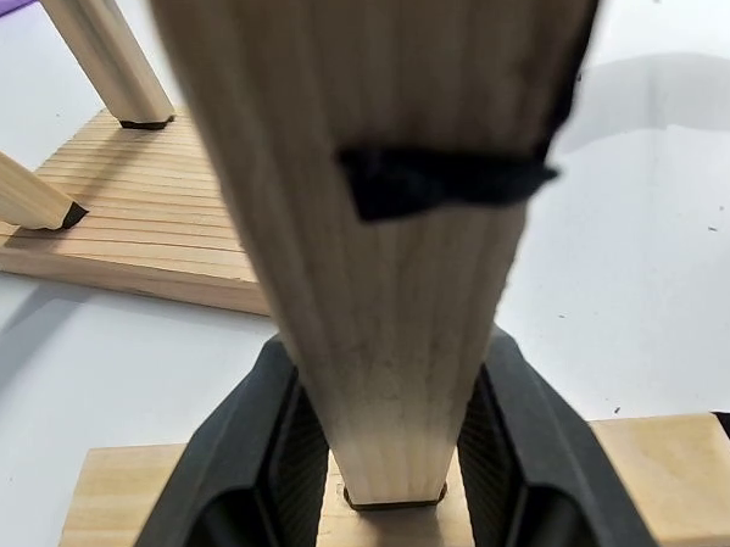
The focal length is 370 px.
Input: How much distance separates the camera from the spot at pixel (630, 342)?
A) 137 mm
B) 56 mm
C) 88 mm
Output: A
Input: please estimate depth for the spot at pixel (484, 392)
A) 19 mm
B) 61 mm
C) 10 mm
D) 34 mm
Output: B
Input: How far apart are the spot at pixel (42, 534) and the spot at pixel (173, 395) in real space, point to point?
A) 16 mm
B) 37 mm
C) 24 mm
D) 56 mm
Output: D
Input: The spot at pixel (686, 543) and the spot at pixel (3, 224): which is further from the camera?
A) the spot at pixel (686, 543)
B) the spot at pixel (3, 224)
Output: B
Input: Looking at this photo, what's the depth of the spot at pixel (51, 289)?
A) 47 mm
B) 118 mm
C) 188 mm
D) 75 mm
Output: C
